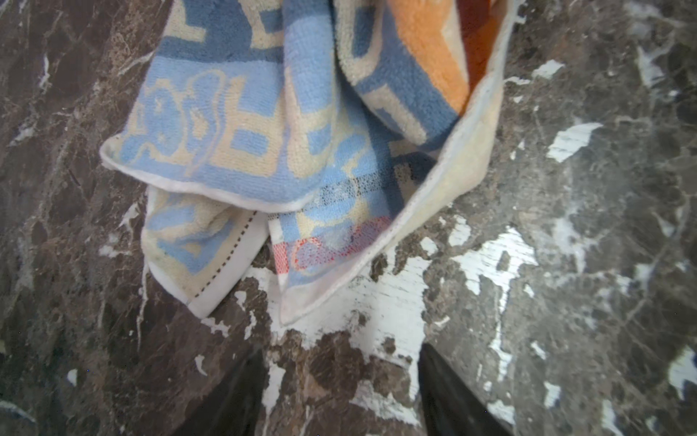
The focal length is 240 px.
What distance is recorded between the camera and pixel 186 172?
12.2 cm

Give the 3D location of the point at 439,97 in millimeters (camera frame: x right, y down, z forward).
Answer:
(38, -43, 93)

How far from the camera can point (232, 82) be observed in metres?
0.116

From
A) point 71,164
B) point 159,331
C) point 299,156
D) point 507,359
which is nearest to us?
point 299,156

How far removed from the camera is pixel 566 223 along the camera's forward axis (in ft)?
0.406

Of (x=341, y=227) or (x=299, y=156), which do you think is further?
(x=341, y=227)

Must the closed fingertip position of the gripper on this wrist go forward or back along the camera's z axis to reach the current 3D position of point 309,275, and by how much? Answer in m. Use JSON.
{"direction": "forward", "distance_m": 0.036}

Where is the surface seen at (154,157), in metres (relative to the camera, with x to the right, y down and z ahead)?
(-0.103, -0.031, 0.137)

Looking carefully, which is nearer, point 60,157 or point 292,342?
point 292,342

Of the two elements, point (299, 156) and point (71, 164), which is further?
point (71, 164)

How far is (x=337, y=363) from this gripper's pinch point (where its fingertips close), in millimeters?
52

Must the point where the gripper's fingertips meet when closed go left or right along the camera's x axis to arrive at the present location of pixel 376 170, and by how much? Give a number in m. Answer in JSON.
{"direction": "right", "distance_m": 0.022}

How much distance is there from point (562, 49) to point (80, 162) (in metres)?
0.323

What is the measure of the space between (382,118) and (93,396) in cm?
25.0

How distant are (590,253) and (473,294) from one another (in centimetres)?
5.8

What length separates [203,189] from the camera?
0.375ft

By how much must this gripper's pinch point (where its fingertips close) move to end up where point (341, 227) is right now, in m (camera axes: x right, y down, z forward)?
(0.002, -0.046, 0.041)

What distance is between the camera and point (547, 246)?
0.409 ft

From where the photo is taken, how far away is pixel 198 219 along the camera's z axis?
136 millimetres

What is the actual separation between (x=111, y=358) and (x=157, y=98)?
16.4 centimetres

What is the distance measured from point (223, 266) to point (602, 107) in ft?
0.735

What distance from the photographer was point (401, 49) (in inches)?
3.35

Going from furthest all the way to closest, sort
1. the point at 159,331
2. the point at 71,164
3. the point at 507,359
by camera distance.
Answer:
the point at 71,164 > the point at 159,331 > the point at 507,359

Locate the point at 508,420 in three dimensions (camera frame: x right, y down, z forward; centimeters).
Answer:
(8.5, 9.5, 12.2)

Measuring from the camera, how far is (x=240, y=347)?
0.150 metres

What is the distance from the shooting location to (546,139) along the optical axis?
12.8cm

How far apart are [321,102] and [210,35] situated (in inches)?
3.16
